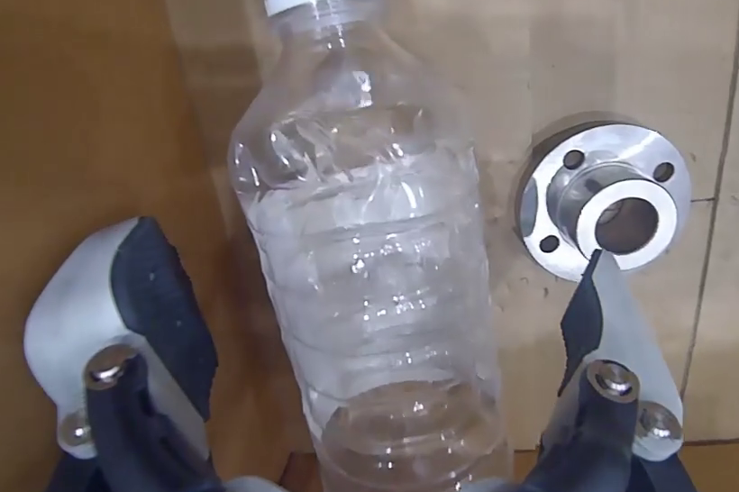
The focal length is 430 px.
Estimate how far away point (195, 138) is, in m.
0.160
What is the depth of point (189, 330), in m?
0.102
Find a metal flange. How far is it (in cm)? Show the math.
Position in the image: (611, 188)
Opposite edges: (517, 215), (689, 182)
Size in the image = sqrt((689 - 517)^2 + (215 - 182)^2) = 175 px
True size ≈ 5.8 cm
Distance = focal length * true size / size in the image = 430 * 5.8 / 175 = 14.3 cm
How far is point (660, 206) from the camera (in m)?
0.137
